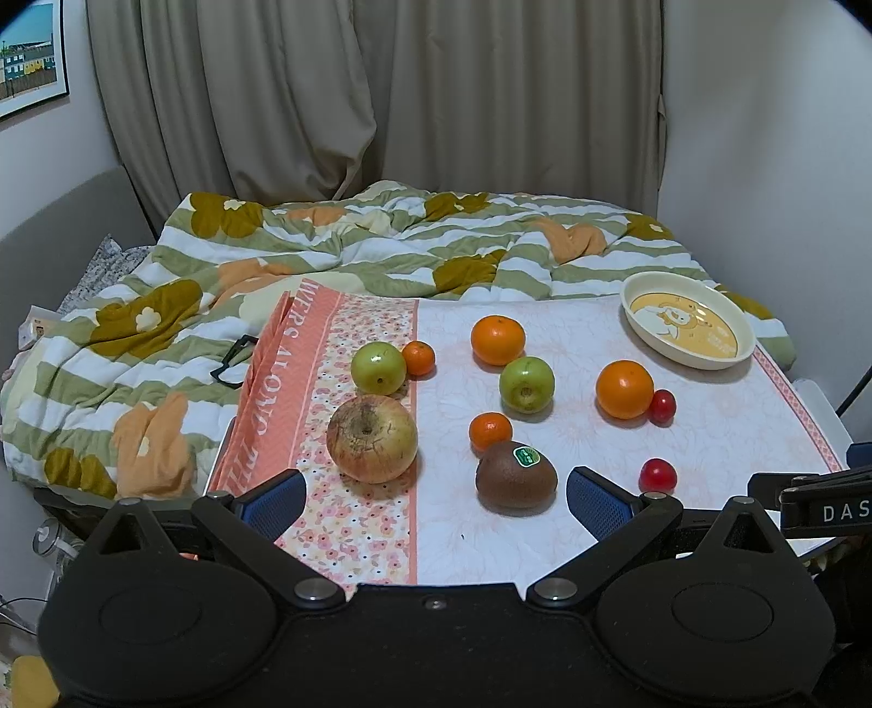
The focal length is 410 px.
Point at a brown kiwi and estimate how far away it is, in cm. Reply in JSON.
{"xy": [513, 475], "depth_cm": 29.5}
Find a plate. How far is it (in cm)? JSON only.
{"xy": [685, 321], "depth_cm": 48.3}
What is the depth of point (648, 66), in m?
1.024
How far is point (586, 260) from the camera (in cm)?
100.8
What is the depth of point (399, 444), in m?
0.307
